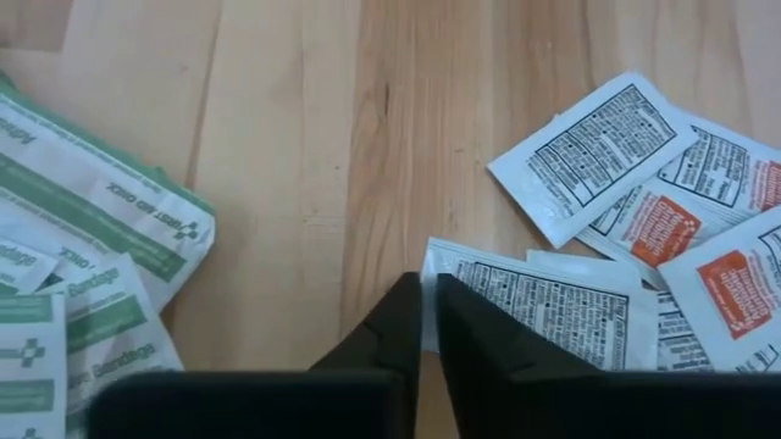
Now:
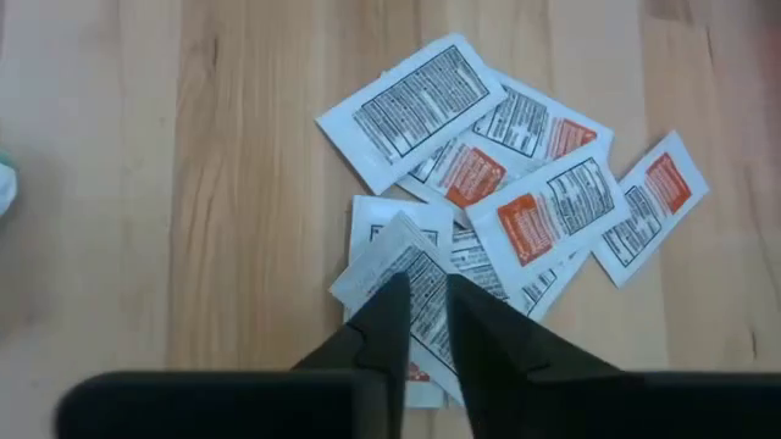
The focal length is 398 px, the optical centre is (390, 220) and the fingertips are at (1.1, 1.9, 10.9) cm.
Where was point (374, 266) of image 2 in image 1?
[554, 329]
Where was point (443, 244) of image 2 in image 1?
[633, 307]
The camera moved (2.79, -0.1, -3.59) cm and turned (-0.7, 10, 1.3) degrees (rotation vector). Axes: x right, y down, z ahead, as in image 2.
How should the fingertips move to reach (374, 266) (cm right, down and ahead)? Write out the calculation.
Match in image 1: (554, 329)
Lens distortion: small
Corrected for the turn = (554, 329) rotated by (0.7, -10, -1.3) degrees = (479, 315)
Disparity in x = 479 - 374 = 105 px
Pixels from centre = 479 - 390 = 89 px
Depth = (focal length * move right - pixels from centre * move ahead) / disparity = (398 * 2.79 - 89 * (-3.59)) / 105 = (1110.42 - (-319.51)) / 105 = 1429.93 / 105 = 13.6 cm
Right of the camera = (x - centre x) * depth / focal length = (374 - 390) * 13.6 / 398 = -0.5 cm
Down from the camera = (y - centre y) * depth / focal length = (266 - 220) * 13.6 / 398 = 1.6 cm
Offset = (right, down, depth) - fingertips = (-0.5, 1.6, 13.6) - (1.1, 1.9, 10.9) = (-1.6, -0.3, 2.7) cm
Is that point where the fingertips would close? no
